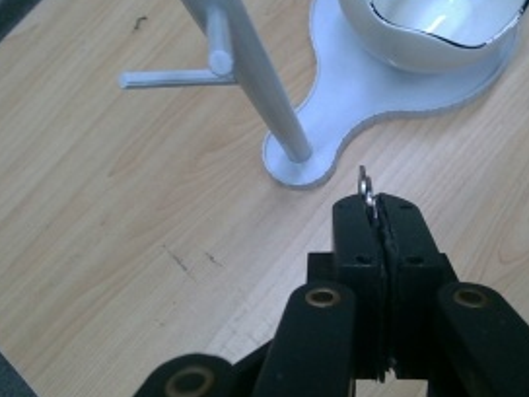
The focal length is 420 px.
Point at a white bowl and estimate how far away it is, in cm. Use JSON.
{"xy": [432, 20], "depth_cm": 33.7}
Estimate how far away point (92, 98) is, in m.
0.371
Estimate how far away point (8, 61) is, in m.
0.388
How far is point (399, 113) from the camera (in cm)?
33.1
